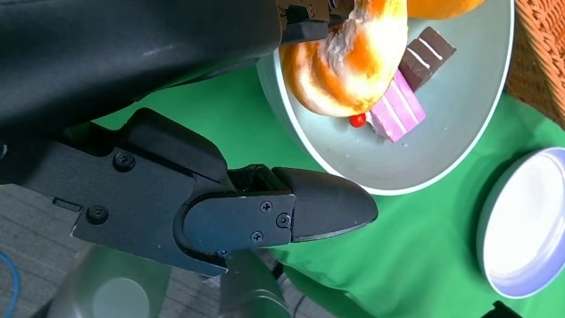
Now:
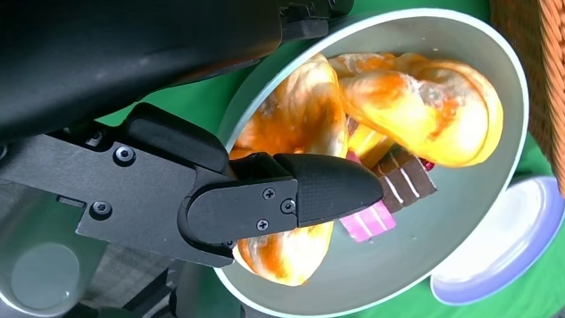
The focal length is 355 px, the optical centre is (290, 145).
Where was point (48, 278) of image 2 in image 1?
[123, 310]
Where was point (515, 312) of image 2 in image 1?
out of view
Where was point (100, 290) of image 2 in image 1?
out of view
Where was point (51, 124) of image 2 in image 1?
on the gripper
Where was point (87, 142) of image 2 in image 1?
on the gripper
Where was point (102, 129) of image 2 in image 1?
on the gripper
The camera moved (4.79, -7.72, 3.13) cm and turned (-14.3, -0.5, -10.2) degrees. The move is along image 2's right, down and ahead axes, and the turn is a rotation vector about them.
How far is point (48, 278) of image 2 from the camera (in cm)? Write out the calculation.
Same point in image 1: (123, 310)
Lens distortion: small
With the camera's turn undone = (123, 310) rotated by (14.3, 0.5, 10.2) degrees = (121, 183)
Disparity in y = 183 − 278 = -95 px
Pixels from centre = 183 − 145 = 38 px
Depth = (focal length × move down − pixels from centre × move ahead) ÷ disparity = (355 × (-7.72) − 38 × 3.13) ÷ (-95) = (-2740.6 − 118.94) ÷ (-95) = -2859.54 ÷ (-95) = 30.1 cm
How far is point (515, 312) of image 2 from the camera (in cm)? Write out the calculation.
Same point in image 1: out of view, so can't triangulate
Depth by eye ≈ 59.6 cm
